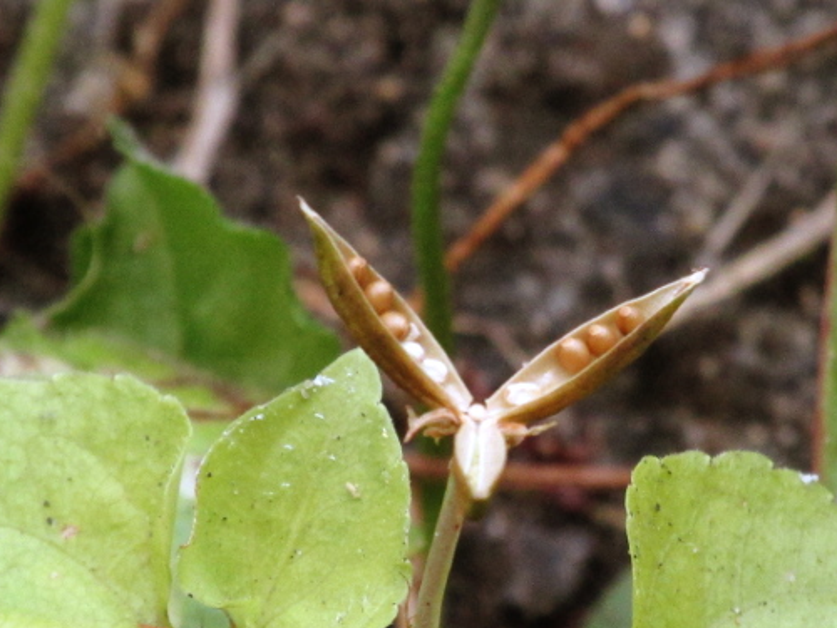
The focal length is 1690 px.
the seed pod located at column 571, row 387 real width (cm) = 0.3
